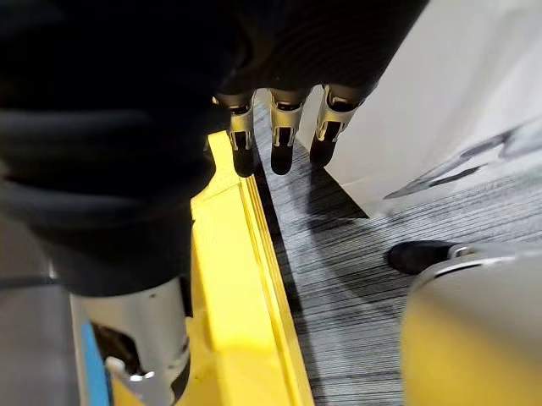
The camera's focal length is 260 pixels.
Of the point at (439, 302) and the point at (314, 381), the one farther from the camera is the point at (314, 381).
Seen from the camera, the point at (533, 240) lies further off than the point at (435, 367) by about 29.9 centimetres.
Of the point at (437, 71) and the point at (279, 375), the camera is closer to the point at (437, 71).
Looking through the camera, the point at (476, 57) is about 13.4 centimetres away.
